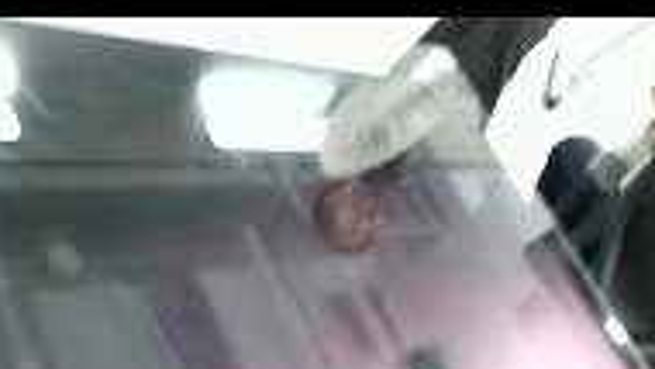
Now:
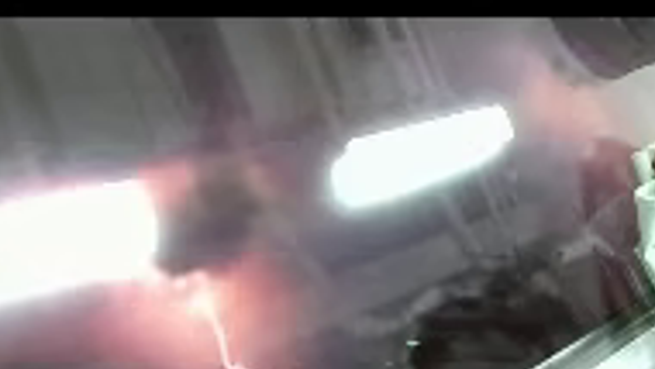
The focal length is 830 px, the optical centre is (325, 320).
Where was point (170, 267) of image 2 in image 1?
out of view
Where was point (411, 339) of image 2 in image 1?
out of view
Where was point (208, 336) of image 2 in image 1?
out of view
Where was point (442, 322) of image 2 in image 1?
out of view
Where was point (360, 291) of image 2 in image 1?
out of view
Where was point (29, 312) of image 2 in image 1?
out of view
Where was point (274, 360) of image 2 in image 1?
out of view
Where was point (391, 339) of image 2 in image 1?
out of view
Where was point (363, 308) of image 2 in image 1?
out of view
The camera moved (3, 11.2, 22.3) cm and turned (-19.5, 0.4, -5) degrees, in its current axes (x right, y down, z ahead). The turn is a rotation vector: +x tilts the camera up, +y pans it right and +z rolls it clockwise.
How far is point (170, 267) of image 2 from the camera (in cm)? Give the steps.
Match in image 1: out of view, so can't triangulate
Depth ≈ 49.0 cm
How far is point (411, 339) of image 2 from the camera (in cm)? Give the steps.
Match in image 1: out of view, so can't triangulate
Depth ≈ 60.6 cm
